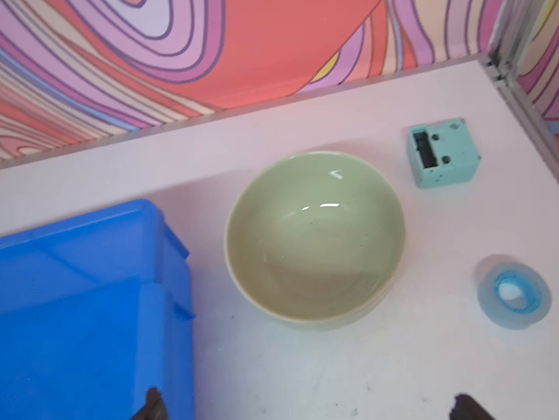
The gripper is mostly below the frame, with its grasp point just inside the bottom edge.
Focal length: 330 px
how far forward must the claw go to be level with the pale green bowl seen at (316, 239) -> 0.241m
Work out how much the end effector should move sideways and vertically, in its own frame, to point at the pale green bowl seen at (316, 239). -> right: 0.010m; down: 0.080m
